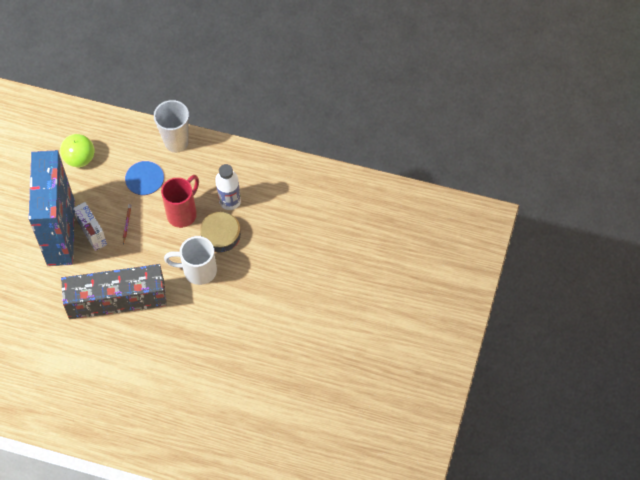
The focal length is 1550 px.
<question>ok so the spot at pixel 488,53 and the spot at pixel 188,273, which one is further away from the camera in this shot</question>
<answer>The spot at pixel 488,53.</answer>
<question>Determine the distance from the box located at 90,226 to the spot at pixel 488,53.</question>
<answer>4.8 feet.</answer>
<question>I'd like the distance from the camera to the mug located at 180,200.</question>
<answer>11.0 feet.</answer>
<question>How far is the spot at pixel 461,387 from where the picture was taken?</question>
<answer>10.4 feet.</answer>
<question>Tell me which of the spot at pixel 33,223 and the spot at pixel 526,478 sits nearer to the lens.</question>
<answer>The spot at pixel 33,223.</answer>
